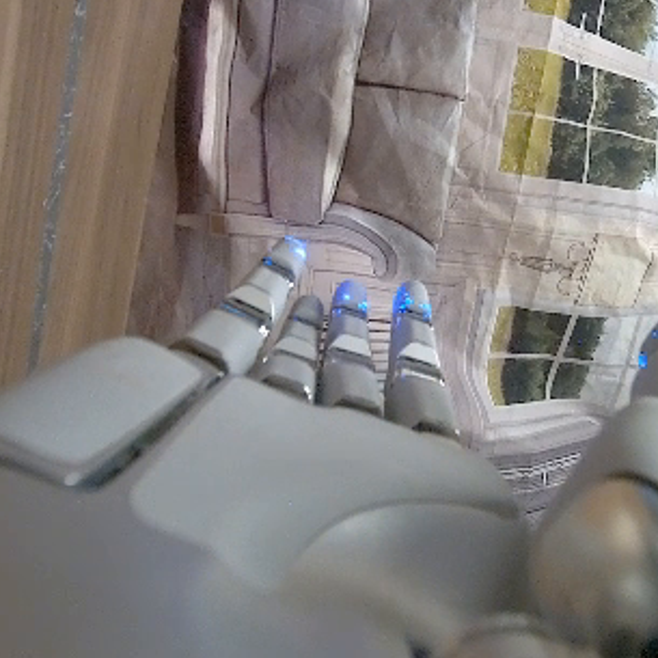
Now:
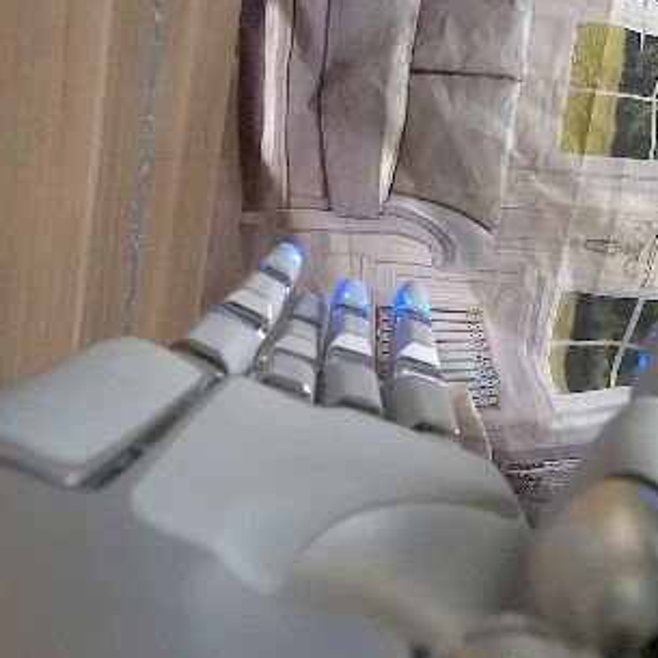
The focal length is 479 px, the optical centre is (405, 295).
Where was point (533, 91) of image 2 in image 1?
[475, 111]
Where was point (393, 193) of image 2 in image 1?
[336, 202]
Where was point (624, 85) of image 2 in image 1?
[561, 110]
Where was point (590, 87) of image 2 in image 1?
[528, 110]
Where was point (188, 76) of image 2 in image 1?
[117, 73]
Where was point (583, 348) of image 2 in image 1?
[520, 361]
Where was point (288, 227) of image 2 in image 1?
[225, 232]
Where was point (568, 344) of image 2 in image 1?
[505, 356]
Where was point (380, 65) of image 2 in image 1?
[326, 75]
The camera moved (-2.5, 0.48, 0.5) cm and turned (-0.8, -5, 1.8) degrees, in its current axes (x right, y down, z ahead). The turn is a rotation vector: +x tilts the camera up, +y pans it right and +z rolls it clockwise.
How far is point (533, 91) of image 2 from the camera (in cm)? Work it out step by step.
In image 1: (475, 111)
Lens distortion: small, but non-square pixels can throw off triangulation
Depth: about 63.0 cm
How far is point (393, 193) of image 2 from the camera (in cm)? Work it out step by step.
In image 1: (336, 202)
Lens distortion: small, but non-square pixels can throw off triangulation
Depth: about 68.2 cm
